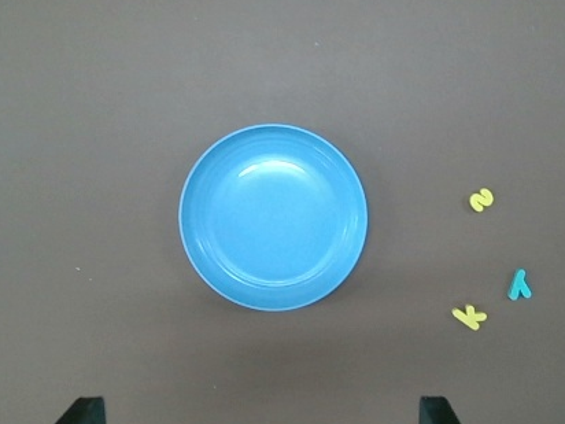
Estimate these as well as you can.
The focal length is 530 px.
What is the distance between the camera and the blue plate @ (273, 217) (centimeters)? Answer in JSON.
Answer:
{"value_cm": 57.6}
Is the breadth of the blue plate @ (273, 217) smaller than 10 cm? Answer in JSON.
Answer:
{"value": false}
